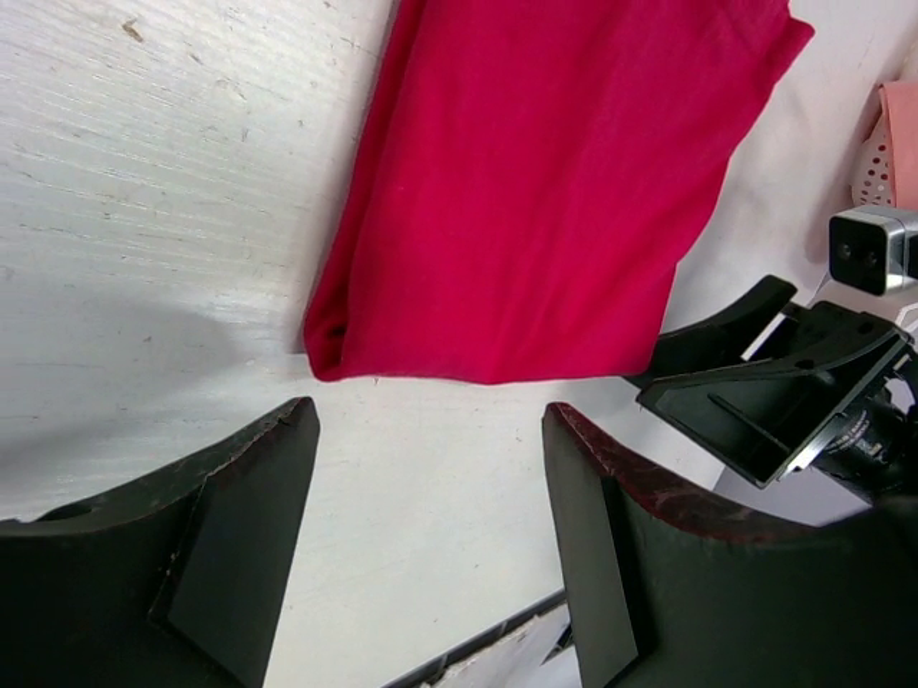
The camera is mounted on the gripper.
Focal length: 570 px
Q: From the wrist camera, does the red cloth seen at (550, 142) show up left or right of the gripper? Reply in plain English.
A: Relative to the end effector, the red cloth falls on the right.
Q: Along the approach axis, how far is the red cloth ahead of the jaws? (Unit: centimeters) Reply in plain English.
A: Counting only the direction the gripper points, the red cloth is ahead of the jaw tips by 9.9 cm.
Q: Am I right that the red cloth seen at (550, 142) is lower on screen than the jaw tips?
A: No.
